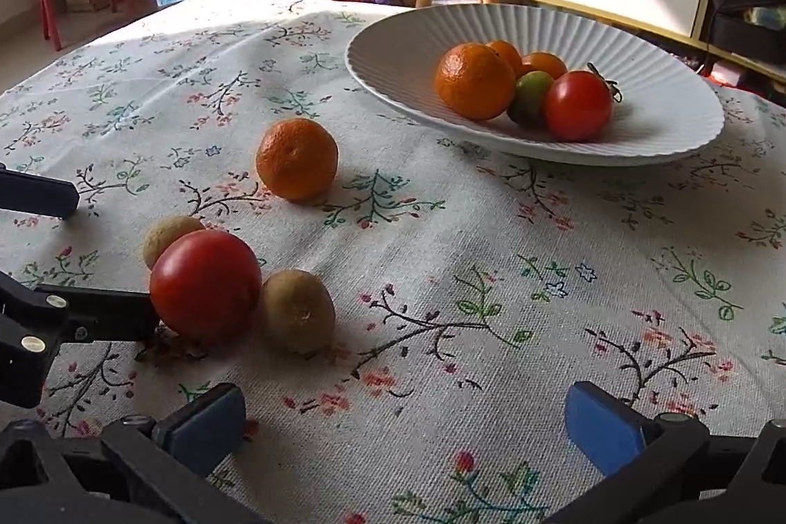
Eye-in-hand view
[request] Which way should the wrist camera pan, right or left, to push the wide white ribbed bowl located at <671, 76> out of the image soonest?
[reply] Left.
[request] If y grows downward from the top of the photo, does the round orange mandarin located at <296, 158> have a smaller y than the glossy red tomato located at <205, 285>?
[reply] Yes.
